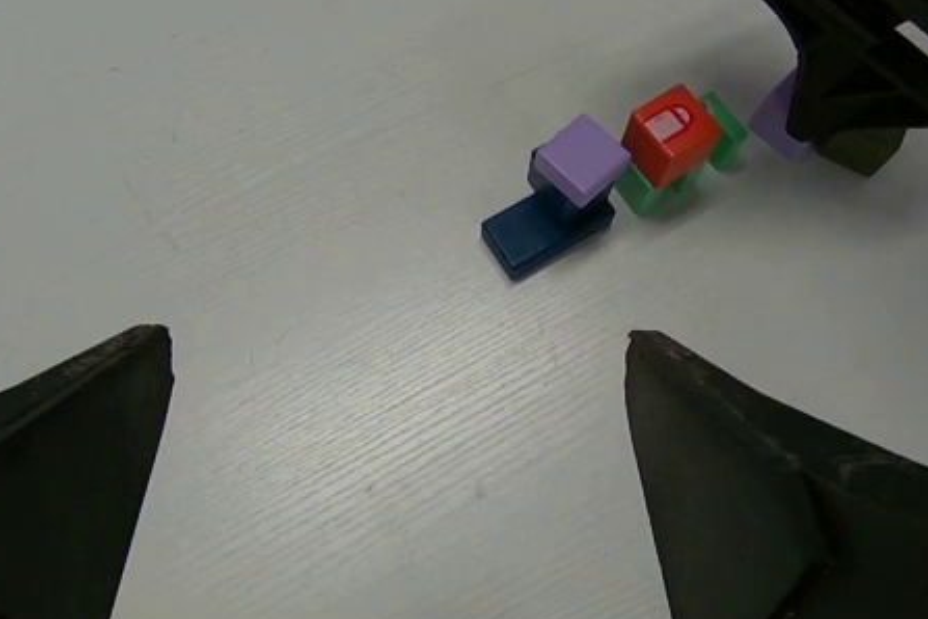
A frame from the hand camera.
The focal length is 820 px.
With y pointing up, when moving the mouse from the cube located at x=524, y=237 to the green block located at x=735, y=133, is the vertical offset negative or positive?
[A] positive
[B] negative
A
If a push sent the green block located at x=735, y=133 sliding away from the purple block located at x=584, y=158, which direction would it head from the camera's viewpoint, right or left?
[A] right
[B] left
A
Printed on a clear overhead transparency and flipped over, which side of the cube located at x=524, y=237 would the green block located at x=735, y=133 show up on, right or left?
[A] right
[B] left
B
